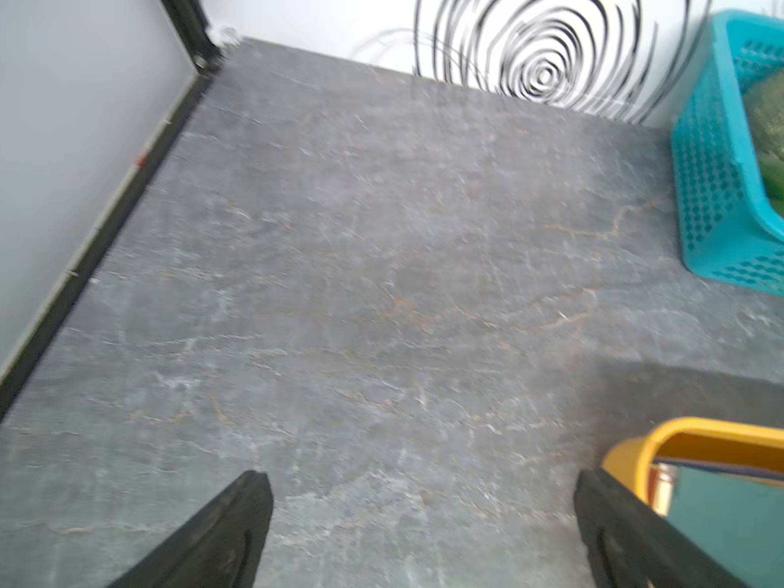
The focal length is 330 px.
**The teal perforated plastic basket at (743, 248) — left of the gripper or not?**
Nope

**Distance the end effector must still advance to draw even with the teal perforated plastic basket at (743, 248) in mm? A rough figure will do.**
193 mm

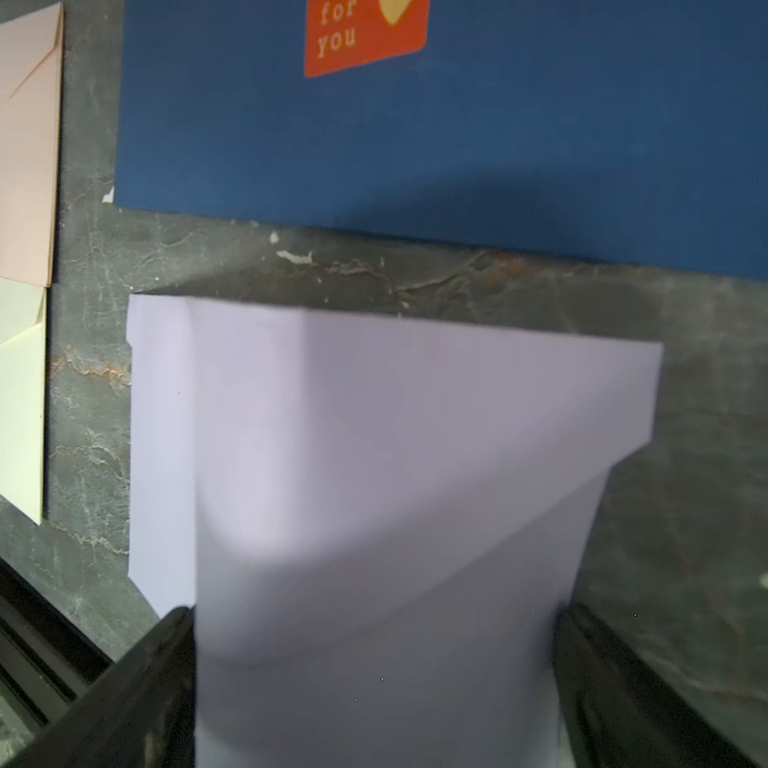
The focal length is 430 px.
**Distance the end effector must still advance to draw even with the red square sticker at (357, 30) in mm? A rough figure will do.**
76 mm

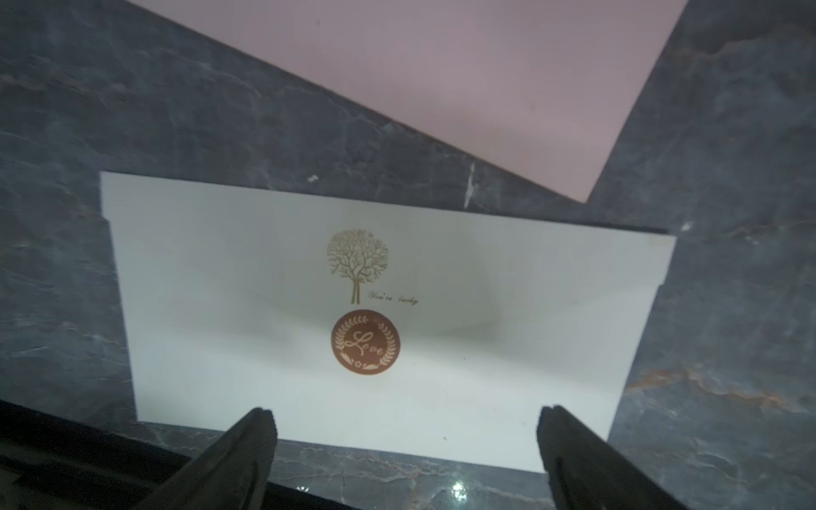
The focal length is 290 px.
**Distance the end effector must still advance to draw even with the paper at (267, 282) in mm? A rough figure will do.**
43 mm

